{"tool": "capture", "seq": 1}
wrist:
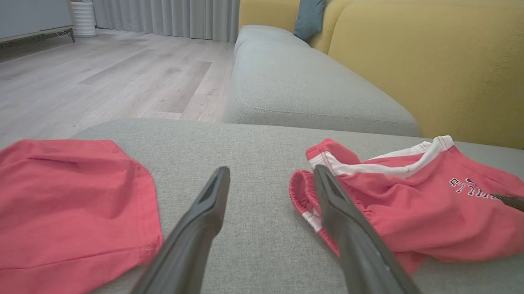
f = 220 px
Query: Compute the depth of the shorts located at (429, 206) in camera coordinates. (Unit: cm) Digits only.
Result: 17.1
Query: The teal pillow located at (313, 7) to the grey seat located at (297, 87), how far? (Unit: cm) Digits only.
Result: 136.0
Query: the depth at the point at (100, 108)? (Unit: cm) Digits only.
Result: 115.6
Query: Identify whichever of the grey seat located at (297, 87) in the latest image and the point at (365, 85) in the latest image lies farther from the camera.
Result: point at (365, 85) in the latest image
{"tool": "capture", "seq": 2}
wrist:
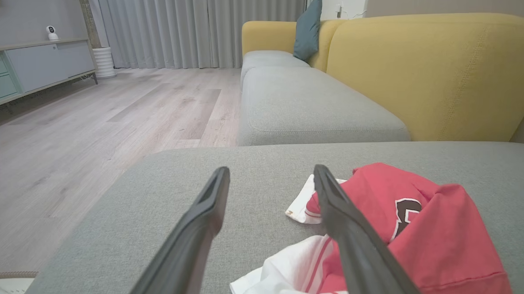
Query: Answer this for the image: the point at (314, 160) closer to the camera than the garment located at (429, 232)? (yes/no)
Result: No
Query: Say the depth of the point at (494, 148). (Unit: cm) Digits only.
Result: 47.7
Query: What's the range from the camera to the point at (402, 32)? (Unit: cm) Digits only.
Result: 81.1
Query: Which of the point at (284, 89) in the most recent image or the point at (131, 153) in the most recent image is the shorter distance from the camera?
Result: point at (284, 89) in the most recent image
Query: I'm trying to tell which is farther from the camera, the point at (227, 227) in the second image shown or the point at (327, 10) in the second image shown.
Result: point at (327, 10) in the second image shown
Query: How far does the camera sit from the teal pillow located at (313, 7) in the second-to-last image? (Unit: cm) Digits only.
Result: 162.3
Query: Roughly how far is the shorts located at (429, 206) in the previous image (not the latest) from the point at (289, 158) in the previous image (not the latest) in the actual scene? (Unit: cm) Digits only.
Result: 16.2
